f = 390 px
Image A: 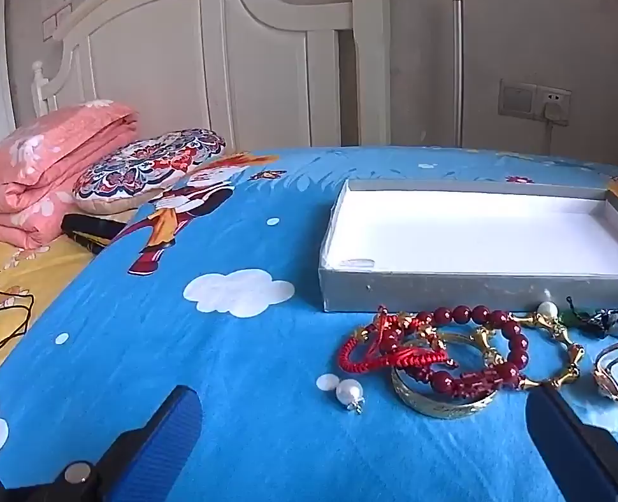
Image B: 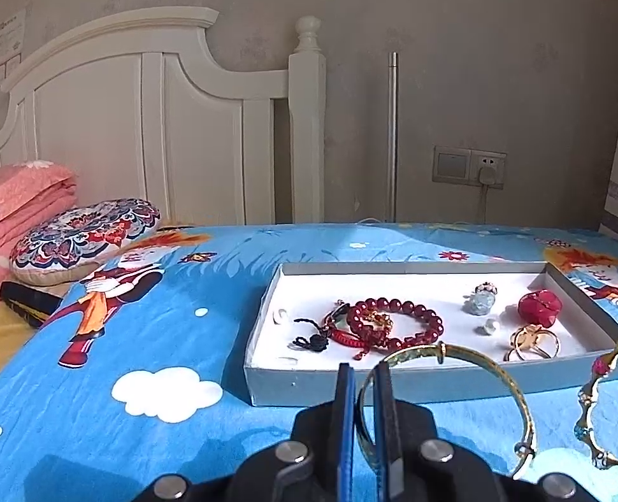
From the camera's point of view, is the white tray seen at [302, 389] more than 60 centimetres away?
No

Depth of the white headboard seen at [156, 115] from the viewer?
~98.7 centimetres

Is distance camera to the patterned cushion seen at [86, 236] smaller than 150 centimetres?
Yes

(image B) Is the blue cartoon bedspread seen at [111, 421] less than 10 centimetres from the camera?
No

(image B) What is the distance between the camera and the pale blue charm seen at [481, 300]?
~33.6 centimetres

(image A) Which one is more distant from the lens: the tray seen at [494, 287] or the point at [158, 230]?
The point at [158, 230]

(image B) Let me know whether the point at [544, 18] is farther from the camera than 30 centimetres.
Yes

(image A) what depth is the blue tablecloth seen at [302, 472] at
~15.8 centimetres

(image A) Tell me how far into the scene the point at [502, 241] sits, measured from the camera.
~31.2 centimetres

